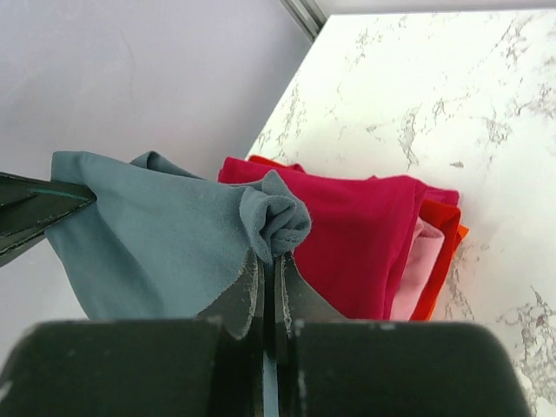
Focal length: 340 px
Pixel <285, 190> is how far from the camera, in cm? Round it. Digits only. 15
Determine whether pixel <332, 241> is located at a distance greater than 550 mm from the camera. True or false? False
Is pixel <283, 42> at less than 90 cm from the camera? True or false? True
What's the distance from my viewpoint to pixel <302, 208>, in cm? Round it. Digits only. 14
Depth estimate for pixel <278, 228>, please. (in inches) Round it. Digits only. 5
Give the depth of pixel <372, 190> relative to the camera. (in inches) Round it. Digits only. 10
